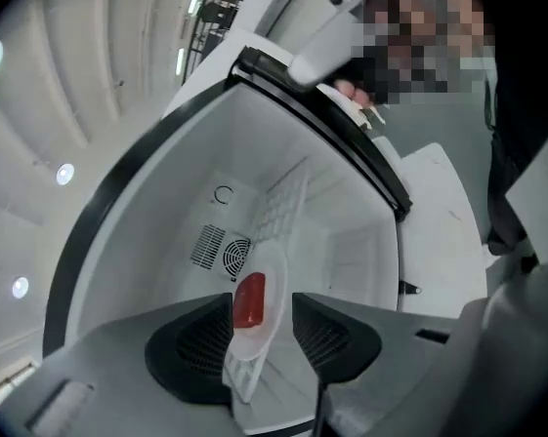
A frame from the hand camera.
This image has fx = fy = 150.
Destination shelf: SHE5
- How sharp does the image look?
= Somewhat soft and blurry
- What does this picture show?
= A two-jawed gripper reaches into an open white compartment with a vent, where a red item sits on a white plate on a rack.
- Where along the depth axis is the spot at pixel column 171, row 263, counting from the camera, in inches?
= 8.9
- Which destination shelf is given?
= The destination shelf is SHE5.
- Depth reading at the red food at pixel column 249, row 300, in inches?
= 5.9
